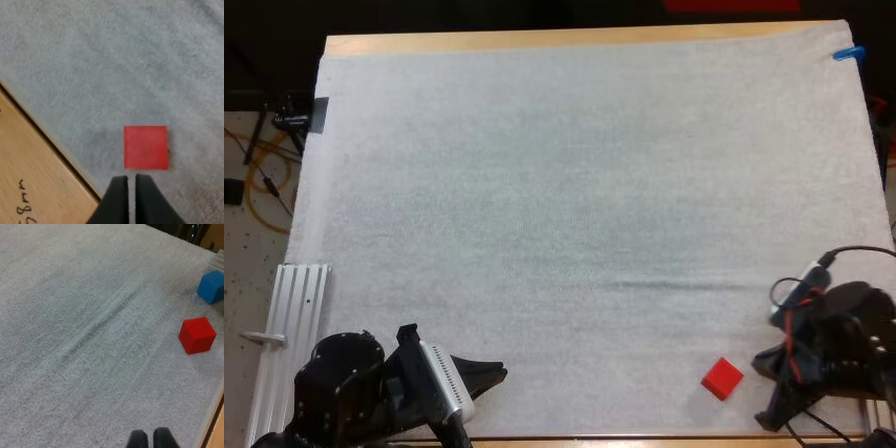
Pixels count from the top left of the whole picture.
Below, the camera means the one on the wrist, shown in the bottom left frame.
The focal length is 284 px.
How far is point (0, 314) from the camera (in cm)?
45.1
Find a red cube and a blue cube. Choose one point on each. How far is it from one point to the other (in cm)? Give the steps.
Red cube: at (197, 334), depth: about 42.8 cm
Blue cube: at (214, 286), depth: about 51.1 cm
Offset in the image plane: about 9.9 cm
Depth offset = 51.1 - 42.8 = 8.3 cm
Total distance = sqrt(offset in the image plane^2 + depth offset^2) = sqrt(9.9^2 + 8.3^2) = 12.9 cm
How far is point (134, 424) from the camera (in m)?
0.368
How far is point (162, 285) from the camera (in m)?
0.546
